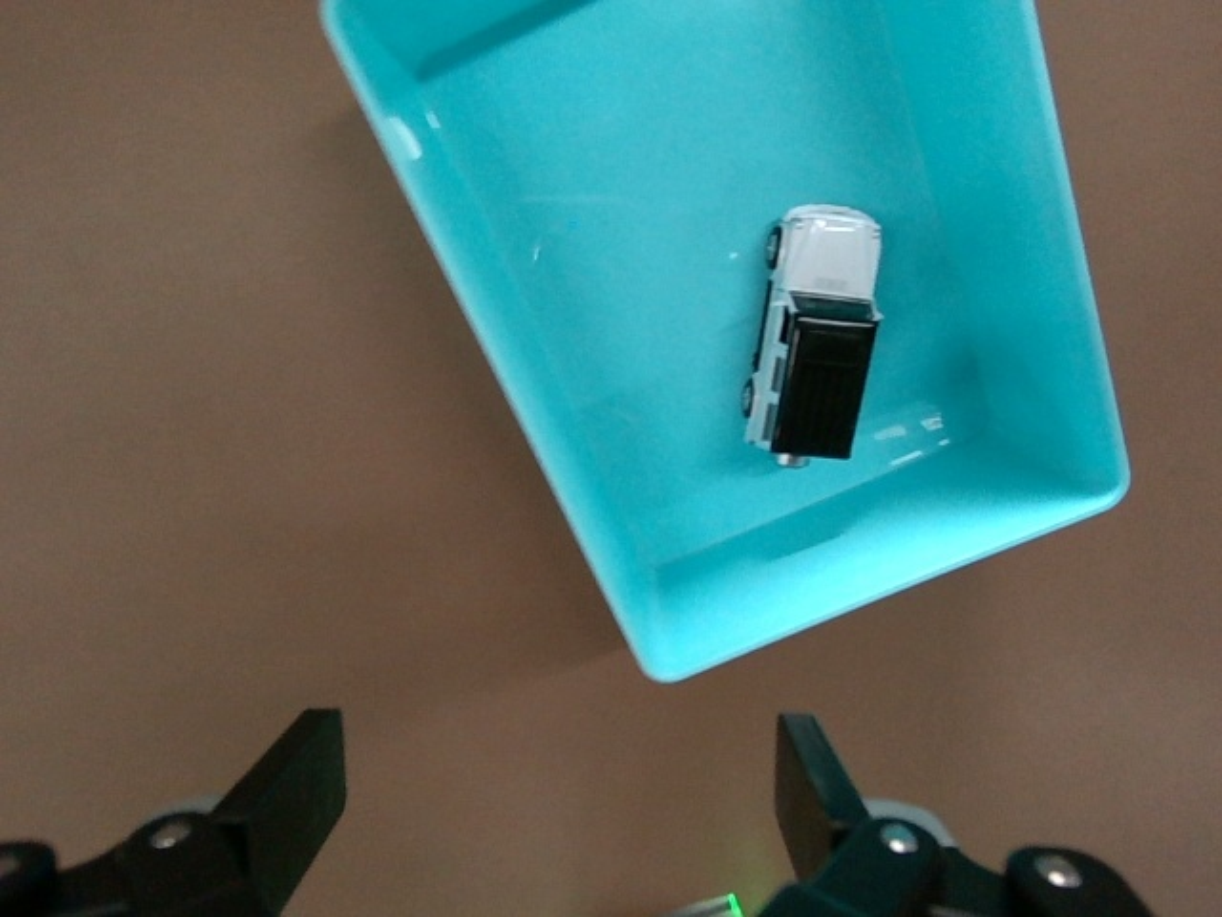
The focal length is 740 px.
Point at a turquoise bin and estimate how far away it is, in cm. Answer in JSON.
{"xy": [596, 157], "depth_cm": 36.8}
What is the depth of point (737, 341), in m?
0.403
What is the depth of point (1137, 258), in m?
0.394
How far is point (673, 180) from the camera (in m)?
0.374
